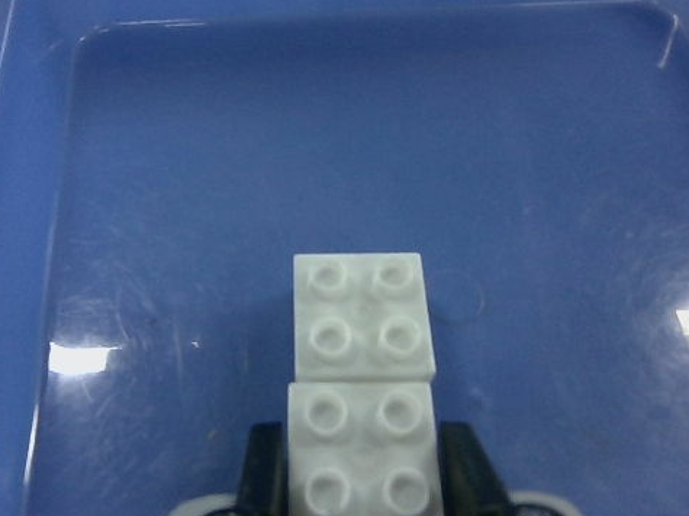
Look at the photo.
In this image, the tray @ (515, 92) sits on the gripper's right.
Pointing the fingers straight at the block @ (360, 302) calls for a shift of 0.00 m right and 0.04 m up.
Looking down the gripper's axis, the fingertips are behind the tray by 0.08 m.
